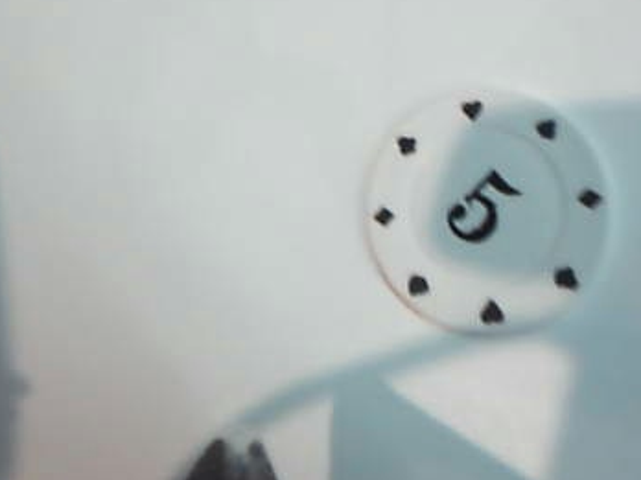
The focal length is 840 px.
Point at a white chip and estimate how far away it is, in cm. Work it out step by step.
Location: (485, 210)
Edges: (367, 211), (608, 211)
Apparent size = 608 − 367 = 241 px
Real size ≈ 3.8 cm
Distance from the camera = focal length × real size ÷ apparent size = 840 × 3.8 ÷ 241 = 13.2 cm
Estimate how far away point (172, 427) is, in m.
0.15
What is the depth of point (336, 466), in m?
0.13
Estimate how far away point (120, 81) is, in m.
0.17
